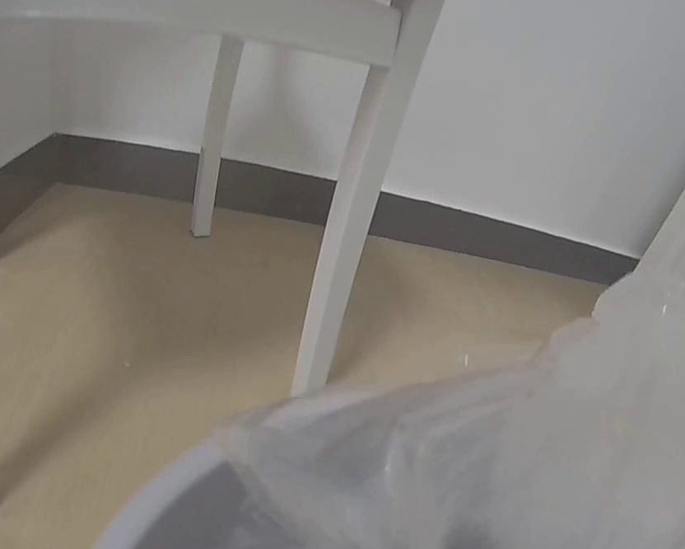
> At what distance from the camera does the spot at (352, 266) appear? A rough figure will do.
37 centimetres from the camera.
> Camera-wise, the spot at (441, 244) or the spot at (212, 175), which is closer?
The nearer one is the spot at (212, 175).
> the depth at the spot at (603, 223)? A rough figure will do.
Somewhere near 85 centimetres.
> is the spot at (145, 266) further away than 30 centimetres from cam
Yep.
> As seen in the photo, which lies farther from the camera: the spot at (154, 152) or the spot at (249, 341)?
The spot at (154, 152) lies farther out.
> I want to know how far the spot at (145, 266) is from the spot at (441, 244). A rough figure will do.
Close to 55 centimetres.
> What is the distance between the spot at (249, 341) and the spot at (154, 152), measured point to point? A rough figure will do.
Roughly 41 centimetres.
